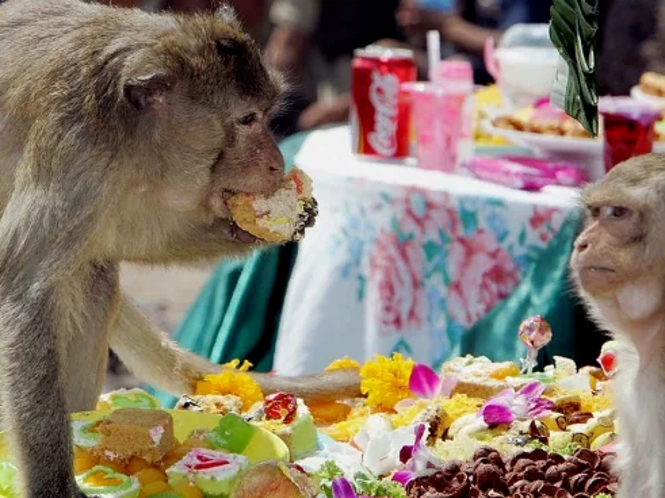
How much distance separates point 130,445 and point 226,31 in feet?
3.09

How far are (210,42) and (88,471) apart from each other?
0.92m

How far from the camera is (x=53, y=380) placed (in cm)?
279

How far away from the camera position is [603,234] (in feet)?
7.22

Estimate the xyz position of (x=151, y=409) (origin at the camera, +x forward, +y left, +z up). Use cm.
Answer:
(283, 36, -32)

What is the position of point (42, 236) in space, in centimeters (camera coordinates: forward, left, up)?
(279, 56, 2)

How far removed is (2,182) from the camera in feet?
10.1

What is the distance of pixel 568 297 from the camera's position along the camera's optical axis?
4.24 metres

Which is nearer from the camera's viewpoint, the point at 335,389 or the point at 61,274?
the point at 61,274

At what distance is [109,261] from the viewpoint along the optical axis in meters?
3.10

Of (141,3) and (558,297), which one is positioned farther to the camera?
(141,3)

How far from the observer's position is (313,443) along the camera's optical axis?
2947 mm

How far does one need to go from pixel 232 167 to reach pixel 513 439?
81 centimetres

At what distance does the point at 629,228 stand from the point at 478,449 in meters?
0.68

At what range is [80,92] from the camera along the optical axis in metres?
2.88

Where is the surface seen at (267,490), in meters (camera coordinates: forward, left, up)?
(2.47, 0.11, -0.42)

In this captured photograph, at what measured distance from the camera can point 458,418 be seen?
2.99m

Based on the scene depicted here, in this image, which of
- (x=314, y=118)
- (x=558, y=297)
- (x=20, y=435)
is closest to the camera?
(x=20, y=435)

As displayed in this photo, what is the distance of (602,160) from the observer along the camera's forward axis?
4372 mm

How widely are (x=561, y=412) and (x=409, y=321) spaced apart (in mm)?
1445

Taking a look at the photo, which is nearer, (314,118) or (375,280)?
(375,280)

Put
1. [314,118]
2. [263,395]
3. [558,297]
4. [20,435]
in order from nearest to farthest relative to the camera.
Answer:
[20,435] → [263,395] → [558,297] → [314,118]

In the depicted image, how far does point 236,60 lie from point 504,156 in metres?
1.81
